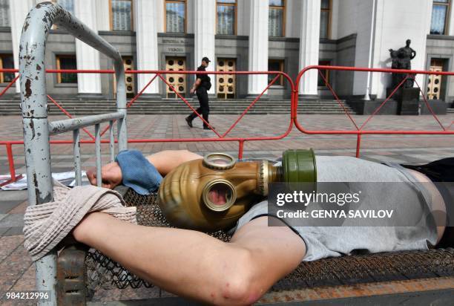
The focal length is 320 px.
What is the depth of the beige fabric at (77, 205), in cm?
96.5
